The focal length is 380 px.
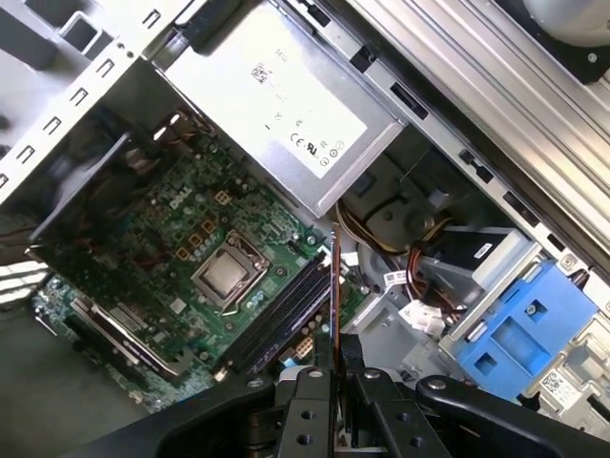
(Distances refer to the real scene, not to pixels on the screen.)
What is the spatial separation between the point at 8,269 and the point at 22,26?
21.2cm

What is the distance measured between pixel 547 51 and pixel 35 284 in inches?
22.01

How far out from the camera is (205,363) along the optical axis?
376mm

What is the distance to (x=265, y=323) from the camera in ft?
1.211

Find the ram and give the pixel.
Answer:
(335,286)

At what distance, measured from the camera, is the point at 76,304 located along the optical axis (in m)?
0.357

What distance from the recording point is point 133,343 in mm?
300

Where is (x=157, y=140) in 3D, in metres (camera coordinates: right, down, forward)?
(-0.122, -0.076, 0.309)

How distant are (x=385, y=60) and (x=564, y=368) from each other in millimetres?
218

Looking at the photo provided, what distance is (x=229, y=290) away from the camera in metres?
0.370

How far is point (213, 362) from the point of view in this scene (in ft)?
1.234

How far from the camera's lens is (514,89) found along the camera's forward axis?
38.0cm

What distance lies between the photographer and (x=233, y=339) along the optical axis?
0.376 metres

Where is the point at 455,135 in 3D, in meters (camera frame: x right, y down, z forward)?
(0.087, -0.057, 0.219)

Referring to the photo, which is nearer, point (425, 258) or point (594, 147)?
point (425, 258)

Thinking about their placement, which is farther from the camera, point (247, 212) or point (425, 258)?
point (247, 212)

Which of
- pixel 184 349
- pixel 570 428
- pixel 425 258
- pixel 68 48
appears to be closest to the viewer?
pixel 570 428

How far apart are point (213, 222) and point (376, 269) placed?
172 mm
